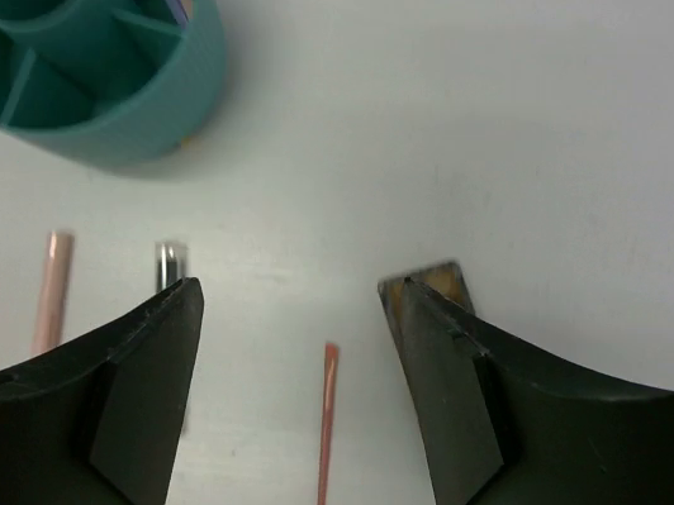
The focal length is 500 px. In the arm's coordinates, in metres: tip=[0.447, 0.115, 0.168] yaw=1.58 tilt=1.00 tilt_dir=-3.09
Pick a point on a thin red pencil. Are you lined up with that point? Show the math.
Thin red pencil: at (332, 351)
Where the gripper would land if lowered straight down: (320, 292)
Error right in the picture: about 0.007 m
Error up in the picture: about -0.036 m
Picture right, in the arm's axes = (cos(yaw), sin(yaw)) = (cos(1.58), sin(1.58)) = (-0.009, 1.000)
Picture up, in the arm's axes = (-sin(yaw), cos(yaw)) = (-1.000, -0.009)
Move = error right * picture right + error up * picture up = 0.007 * (-0.009, 1.000) + (-0.036) * (-1.000, -0.009) = (0.036, 0.007) m
New position = tip + move = (0.447, 0.115) + (0.036, 0.007) = (0.483, 0.122) m
Length of the move = sqrt(0.036^2 + 0.007^2) = 0.037 m
Lined up (within 0.02 m)? 0.037 >= 0.02, so no
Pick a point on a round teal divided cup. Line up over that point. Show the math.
Round teal divided cup: at (56, 41)
Where the gripper would land if lowered straight down: (320, 292)
Error right in the picture: about -0.122 m
Error up in the picture: about 0.120 m
Picture right, in the arm's axes = (cos(yaw), sin(yaw)) = (cos(1.58), sin(1.58)) = (-0.009, 1.000)
Picture up, in the arm's axes = (-sin(yaw), cos(yaw)) = (-1.000, -0.009)
Move = error right * picture right + error up * picture up = -0.122 * (-0.009, 1.000) + 0.120 * (-1.000, -0.009) = (-0.119, -0.123) m
New position = tip + move = (0.447, 0.115) + (-0.119, -0.123) = (0.328, -0.008) m
Length of the move = sqrt((-0.119)^2 + (-0.123)^2) = 0.171 m
Lined up before the move (within 0.02 m)? 0.171 >= 0.02, so no
